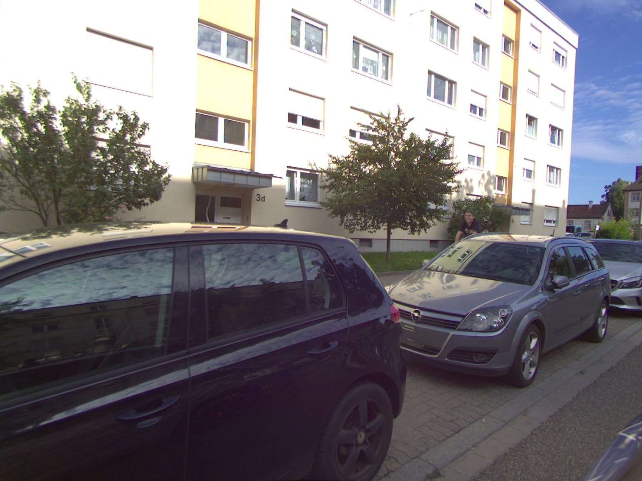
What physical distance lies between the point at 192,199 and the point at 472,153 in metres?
16.8

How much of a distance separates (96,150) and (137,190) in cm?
173

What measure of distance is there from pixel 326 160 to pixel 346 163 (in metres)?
2.62

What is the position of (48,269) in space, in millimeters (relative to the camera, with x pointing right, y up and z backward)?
(-986, -101, -1417)

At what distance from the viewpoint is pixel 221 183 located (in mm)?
13235

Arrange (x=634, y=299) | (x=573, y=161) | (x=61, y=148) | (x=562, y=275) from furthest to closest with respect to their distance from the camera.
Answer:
(x=573, y=161), (x=61, y=148), (x=634, y=299), (x=562, y=275)

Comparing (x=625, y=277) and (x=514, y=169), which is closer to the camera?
(x=625, y=277)

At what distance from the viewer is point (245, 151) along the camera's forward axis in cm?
1368

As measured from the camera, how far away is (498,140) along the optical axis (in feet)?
85.5

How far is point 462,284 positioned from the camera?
4326mm

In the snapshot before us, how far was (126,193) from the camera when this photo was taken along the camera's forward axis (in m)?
9.00

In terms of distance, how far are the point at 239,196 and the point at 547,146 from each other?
914 inches

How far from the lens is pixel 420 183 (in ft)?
38.4

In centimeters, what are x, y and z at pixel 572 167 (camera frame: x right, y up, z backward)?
(1886, 526, -3033)

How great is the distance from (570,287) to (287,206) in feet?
35.4

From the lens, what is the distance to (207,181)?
41.5 feet

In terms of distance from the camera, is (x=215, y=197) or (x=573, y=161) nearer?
(x=215, y=197)

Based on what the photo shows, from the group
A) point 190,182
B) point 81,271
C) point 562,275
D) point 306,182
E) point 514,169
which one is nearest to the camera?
point 81,271

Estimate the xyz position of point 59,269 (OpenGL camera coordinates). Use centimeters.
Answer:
(-96, -10, -144)

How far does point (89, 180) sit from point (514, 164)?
78.6ft

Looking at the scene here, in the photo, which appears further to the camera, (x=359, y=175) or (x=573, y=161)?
(x=573, y=161)

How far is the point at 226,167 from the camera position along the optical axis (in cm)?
1321

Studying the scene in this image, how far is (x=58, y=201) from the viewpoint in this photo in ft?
28.4
